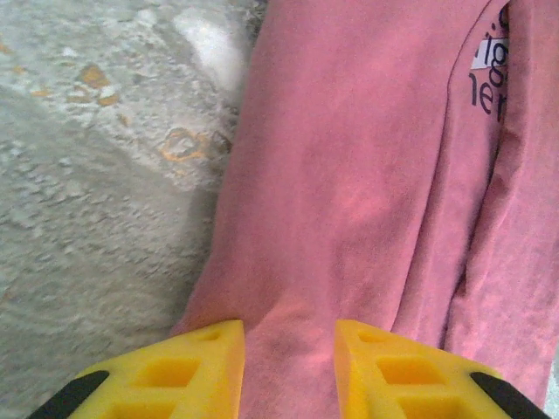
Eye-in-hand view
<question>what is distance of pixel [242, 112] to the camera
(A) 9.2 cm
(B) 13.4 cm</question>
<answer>A</answer>
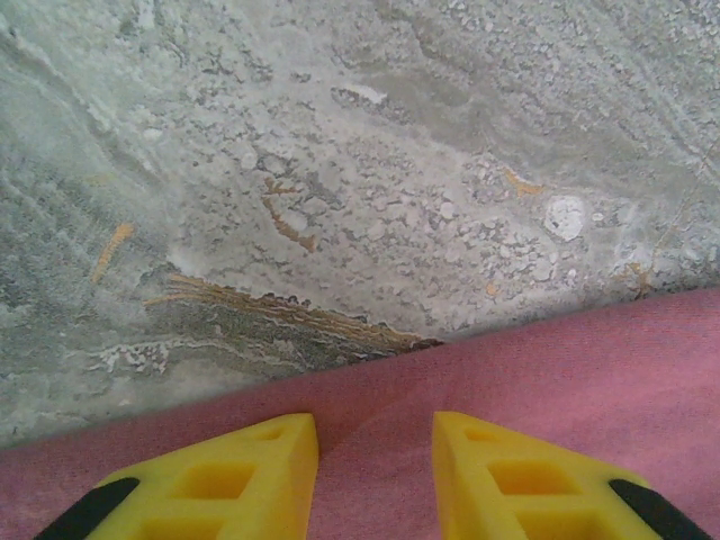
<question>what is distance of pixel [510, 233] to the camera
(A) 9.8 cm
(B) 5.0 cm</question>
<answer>A</answer>
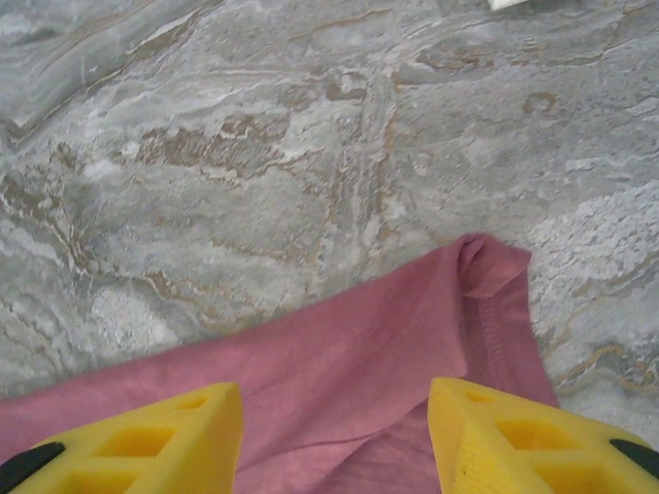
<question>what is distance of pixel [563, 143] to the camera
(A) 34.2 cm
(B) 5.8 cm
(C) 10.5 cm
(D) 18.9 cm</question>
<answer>D</answer>
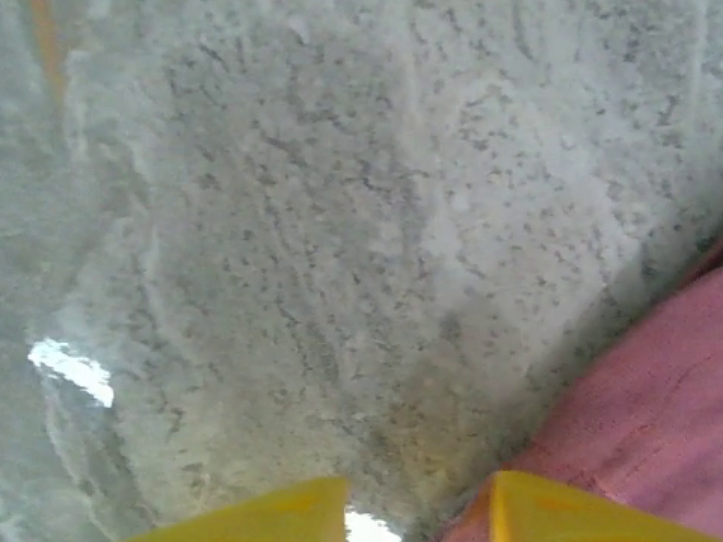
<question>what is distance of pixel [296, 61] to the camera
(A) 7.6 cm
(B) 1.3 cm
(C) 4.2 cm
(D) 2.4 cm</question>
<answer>A</answer>
